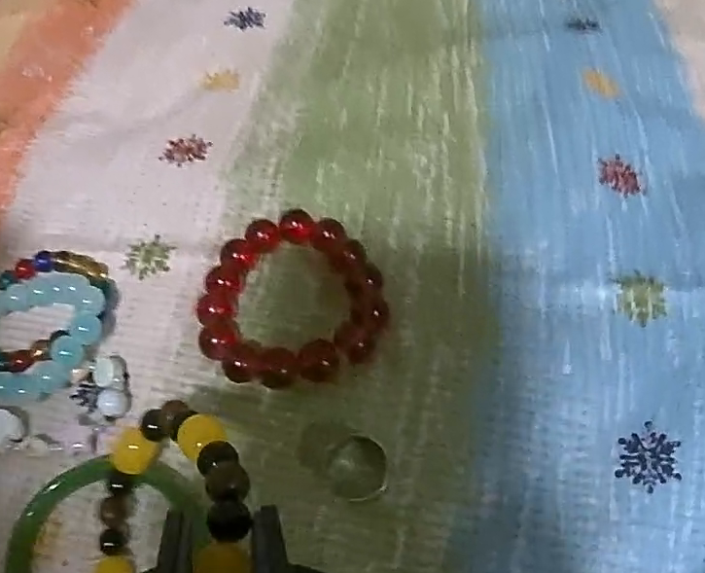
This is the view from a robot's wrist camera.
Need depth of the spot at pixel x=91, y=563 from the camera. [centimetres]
15.9
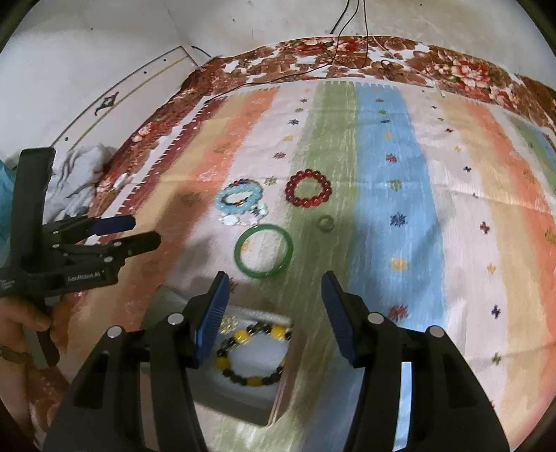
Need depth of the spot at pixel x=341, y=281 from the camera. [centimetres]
22.1
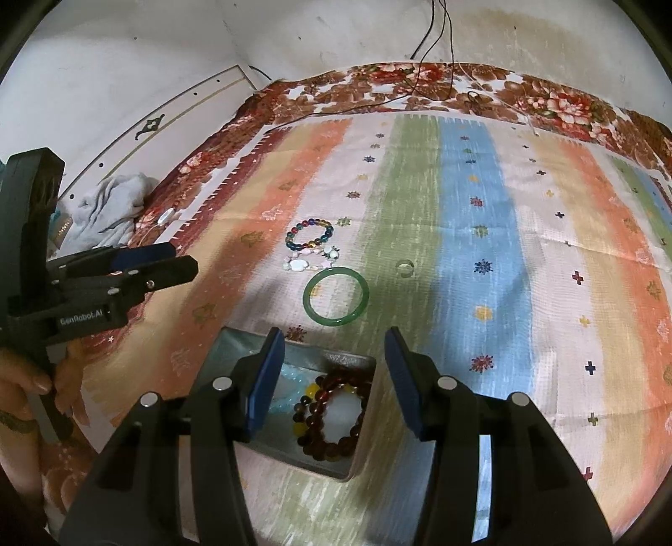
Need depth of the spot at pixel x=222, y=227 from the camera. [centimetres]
42.7
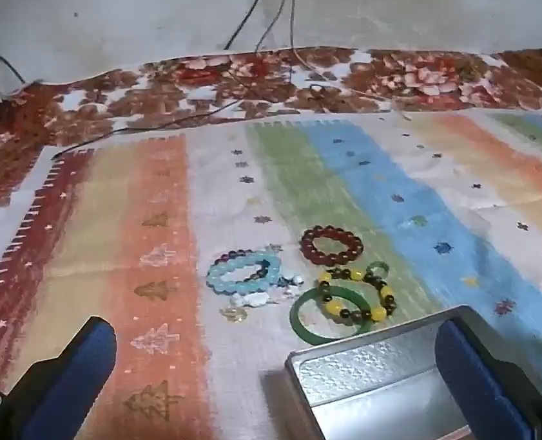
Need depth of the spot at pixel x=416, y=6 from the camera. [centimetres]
109.3
